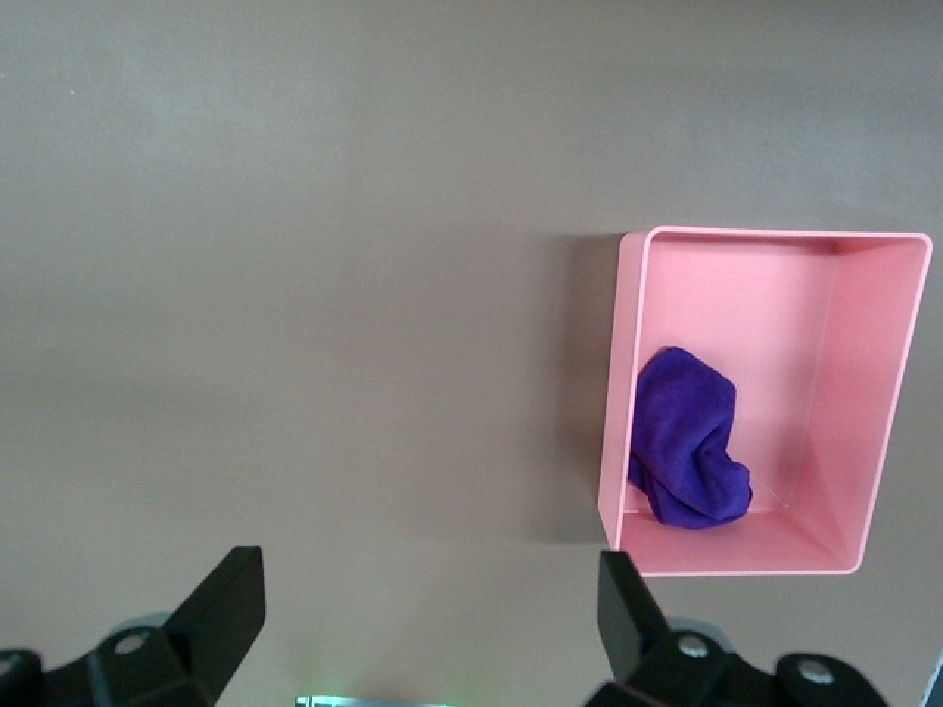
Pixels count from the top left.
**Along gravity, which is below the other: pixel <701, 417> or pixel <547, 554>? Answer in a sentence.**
Pixel <547, 554> is lower.

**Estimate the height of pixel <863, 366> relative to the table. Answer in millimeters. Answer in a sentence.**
Its height is 57 millimetres.

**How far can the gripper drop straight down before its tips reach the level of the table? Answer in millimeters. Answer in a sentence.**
The tips are 418 millimetres up.

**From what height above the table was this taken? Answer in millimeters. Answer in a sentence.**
It's 561 millimetres up.

